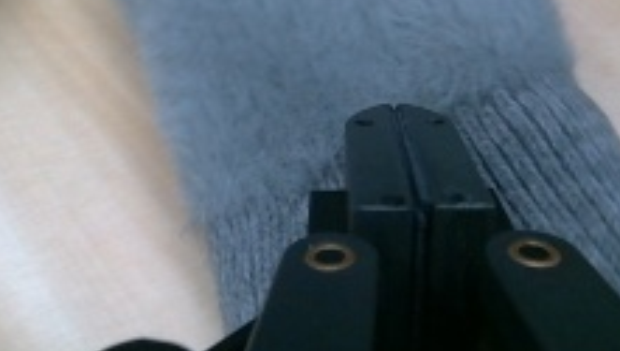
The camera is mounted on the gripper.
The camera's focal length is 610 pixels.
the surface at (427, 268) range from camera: 7.6 cm
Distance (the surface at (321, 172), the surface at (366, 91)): 1.9 cm
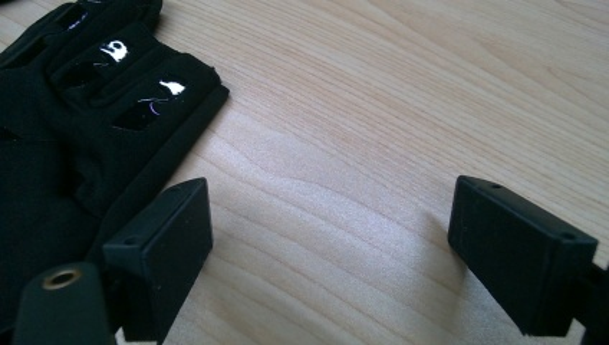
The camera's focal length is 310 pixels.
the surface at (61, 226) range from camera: 8.6 cm
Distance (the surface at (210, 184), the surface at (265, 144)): 2.6 cm
